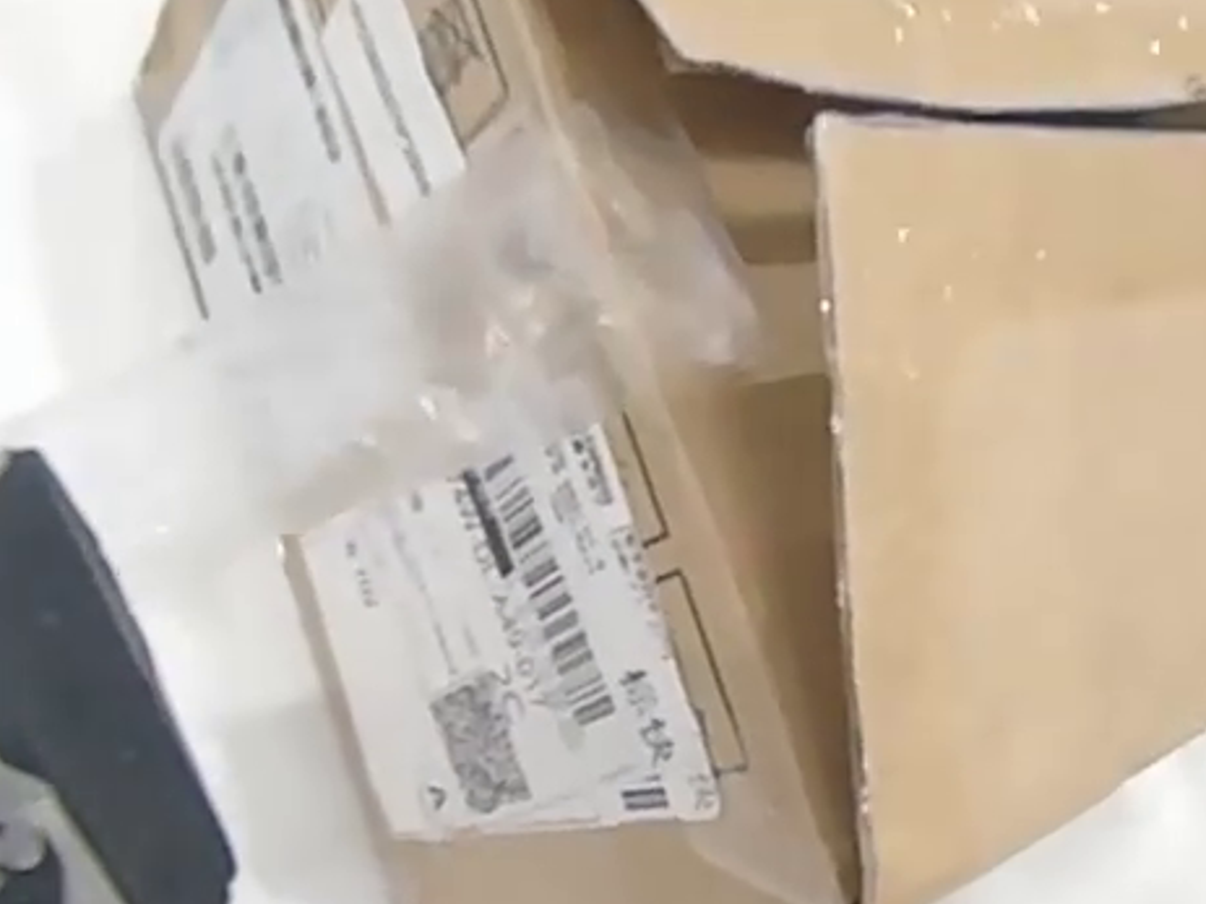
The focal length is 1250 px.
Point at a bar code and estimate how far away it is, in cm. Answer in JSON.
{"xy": [514, 506], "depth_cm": 21.9}
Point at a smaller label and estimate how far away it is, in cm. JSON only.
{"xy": [490, 621], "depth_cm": 23.4}
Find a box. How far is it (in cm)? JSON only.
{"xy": [978, 48], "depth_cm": 22.2}
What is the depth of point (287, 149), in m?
0.261
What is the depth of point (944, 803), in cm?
19.4
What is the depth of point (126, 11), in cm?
33.3
